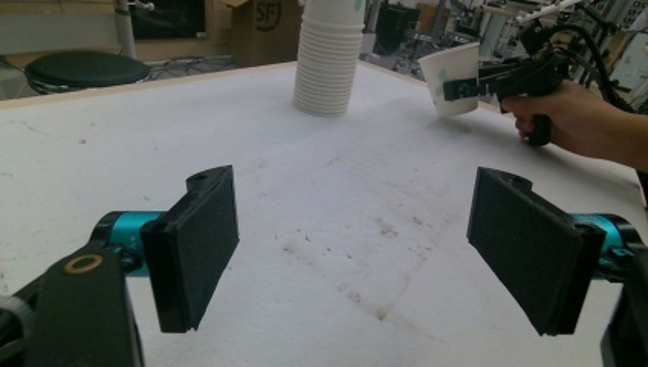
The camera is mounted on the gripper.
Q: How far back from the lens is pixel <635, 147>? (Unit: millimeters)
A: 345
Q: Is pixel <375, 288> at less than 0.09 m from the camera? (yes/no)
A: No
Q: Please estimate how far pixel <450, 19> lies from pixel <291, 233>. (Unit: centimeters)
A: 467.0
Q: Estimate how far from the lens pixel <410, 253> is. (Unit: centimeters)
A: 22.7
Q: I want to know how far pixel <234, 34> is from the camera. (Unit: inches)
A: 106.0
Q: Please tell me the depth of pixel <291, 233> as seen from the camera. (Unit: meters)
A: 0.226
